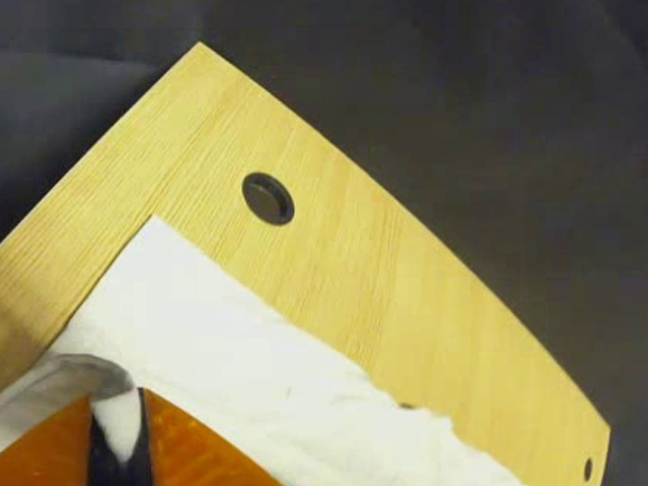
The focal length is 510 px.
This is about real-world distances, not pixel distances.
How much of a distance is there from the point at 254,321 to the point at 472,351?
0.315m

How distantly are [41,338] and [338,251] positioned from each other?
0.285 m

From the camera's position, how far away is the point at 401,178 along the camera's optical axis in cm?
54.4

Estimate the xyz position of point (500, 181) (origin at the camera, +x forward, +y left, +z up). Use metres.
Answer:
(0.496, -0.189, 0.064)

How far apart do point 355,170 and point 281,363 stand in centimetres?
27.9

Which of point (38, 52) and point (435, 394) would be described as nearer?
point (38, 52)

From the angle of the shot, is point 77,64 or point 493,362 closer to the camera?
point 77,64

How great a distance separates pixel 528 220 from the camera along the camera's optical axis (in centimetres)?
52.2

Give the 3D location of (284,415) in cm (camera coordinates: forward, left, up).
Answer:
(33.5, 1.9, -13.6)

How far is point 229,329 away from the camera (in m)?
0.337

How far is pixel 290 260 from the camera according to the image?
41.5 centimetres

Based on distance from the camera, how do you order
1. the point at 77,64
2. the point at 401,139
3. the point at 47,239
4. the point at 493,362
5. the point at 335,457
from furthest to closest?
the point at 493,362, the point at 401,139, the point at 77,64, the point at 335,457, the point at 47,239

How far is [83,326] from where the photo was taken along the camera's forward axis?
25.7cm

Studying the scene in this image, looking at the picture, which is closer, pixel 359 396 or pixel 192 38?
pixel 359 396

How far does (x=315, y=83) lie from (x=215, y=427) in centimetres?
36.8

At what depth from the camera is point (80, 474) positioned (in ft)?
0.279

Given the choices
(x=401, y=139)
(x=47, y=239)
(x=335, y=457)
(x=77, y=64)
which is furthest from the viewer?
(x=401, y=139)

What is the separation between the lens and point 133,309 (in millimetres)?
288

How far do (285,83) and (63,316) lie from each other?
35.4 cm

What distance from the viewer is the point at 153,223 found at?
1.091ft

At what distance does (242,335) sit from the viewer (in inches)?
13.44

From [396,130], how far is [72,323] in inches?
14.55

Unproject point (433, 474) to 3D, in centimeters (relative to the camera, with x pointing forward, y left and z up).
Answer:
(41.3, -12.3, -23.4)
